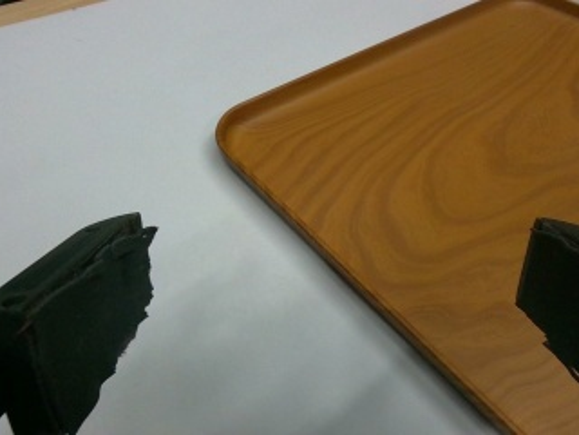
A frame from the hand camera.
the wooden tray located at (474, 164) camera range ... 239 mm
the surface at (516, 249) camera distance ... 200 mm
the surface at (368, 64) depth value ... 304 mm
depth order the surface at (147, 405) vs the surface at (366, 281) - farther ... The surface at (366, 281)
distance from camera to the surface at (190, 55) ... 318 mm
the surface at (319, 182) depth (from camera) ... 227 mm
